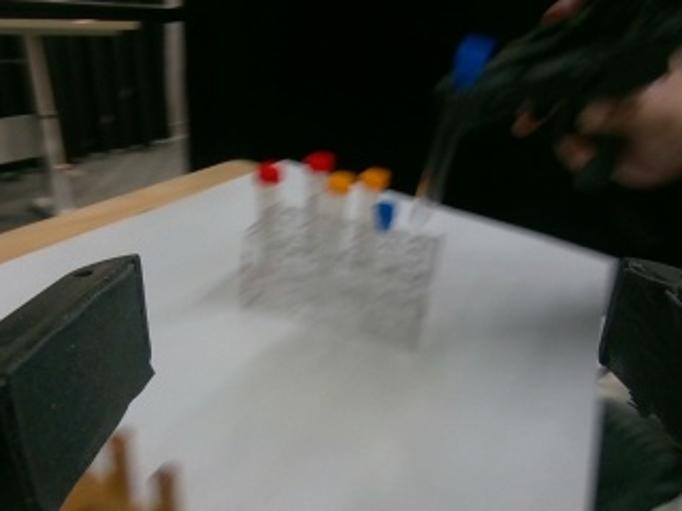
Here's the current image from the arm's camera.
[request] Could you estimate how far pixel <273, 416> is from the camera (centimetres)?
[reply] Maybe 30.4 cm.
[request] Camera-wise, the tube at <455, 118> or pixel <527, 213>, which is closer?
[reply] Should be the tube at <455, 118>.
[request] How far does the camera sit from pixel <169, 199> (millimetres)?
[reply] 627 mm or so.
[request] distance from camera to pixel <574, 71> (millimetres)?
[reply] Its depth is about 249 mm.
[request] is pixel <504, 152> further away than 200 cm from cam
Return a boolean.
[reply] false
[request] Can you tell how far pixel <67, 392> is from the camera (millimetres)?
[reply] That's 62 mm.
